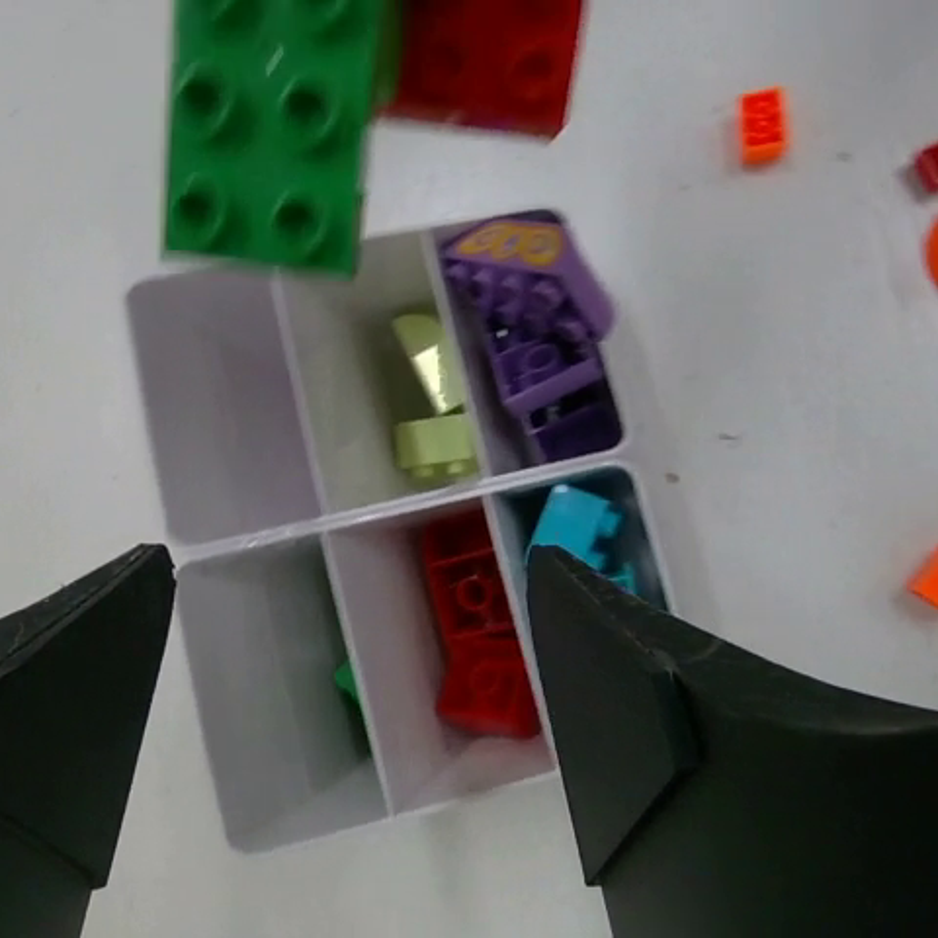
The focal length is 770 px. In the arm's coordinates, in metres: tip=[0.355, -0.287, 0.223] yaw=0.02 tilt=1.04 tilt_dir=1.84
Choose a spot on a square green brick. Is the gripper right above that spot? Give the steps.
Square green brick: at (274, 77)
Going straight down, the gripper lands at: (490, 560)
Gap right in the image ≈ 0.009 m (as if seen from straight overhead; perspective puts the point's pixel left of the landing spot)
Gap up in the image ≈ 0.072 m
Image right, in the arm's axes = (cos(yaw), sin(yaw)) = (cos(0.02), sin(0.02)) = (1.000, 0.020)
Image up, in the arm's axes = (-sin(yaw), cos(yaw)) = (-0.020, 1.000)
Move = gap right × image right + gap up × image up = 0.009 × (1.000, 0.020) + 0.072 × (-0.020, 1.000) = (0.008, 0.072) m
New position = tip + move = (0.355, -0.287) + (0.008, 0.072) = (0.363, -0.215) m
Length of the move = √(0.008² + 0.072²) = 0.072 m
Lined up (within 0.02 m)? 0.072 ≥ 0.02, so no
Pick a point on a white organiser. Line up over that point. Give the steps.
White organiser: at (274, 391)
Going straight down, the gripper lands at: (490, 560)
Gap right in the image ≈ -0.109 m
Gap up in the image ≈ 0.075 m
Image right, in the arm's axes = (cos(yaw), sin(yaw)) = (cos(0.02), sin(0.02)) = (1.000, 0.020)
Image up, in the arm's axes = (-sin(yaw), cos(yaw)) = (-0.020, 1.000)
Move = gap right × image right + gap up × image up = -0.109 × (1.000, 0.020) + 0.075 × (-0.020, 1.000) = (-0.111, 0.073) m
New position = tip + move = (0.355, -0.287) + (-0.111, 0.073) = (0.244, -0.214) m
Length of the move = √((-0.111)² + 0.073²) = 0.133 m
Lined up before moving (within 0.02 m)? 0.133 ≥ 0.02, so no
